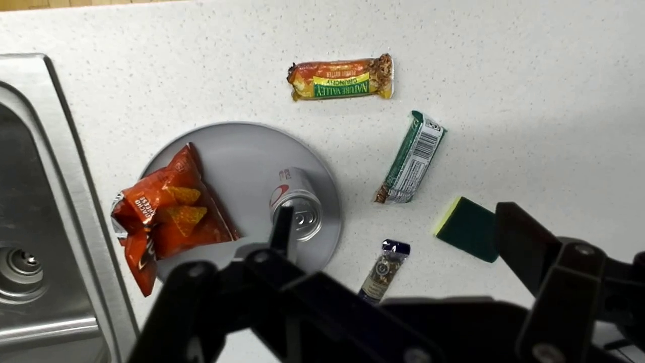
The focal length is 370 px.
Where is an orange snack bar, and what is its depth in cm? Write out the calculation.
Pixel: (339, 79)
Endpoints: (286, 78), (393, 76)
Size in the image = √((393 - 286)² + (78 - 76)²) = 107 px
Actual size ≈ 12.8 cm
Depth = focal length · actual size / size in the image = 370 · 12.8 / 107 = 44.3 cm
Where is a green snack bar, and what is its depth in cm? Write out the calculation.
Pixel: (413, 160)
Endpoints: (394, 202), (429, 118)
Size in the image = √((429 - 394)² + (202 - 118)²) = 91 px
Actual size ≈ 12.2 cm
Depth = focal length · actual size / size in the image = 370 · 12.2 / 91 = 49.6 cm
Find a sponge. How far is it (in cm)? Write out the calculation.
Pixel: (469, 230)
Endpoints: (463, 250), (484, 207)
Size in the image = √((484 - 463)² + (250 - 207)²) = 48 px
Actual size ≈ 7.1 cm
Depth = focal length · actual size / size in the image = 370 · 7.1 / 48 = 54.7 cm
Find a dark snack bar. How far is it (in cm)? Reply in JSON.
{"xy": [381, 271], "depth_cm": 55.0}
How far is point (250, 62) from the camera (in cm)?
43.4
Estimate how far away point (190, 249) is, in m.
0.47
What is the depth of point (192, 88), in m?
0.43
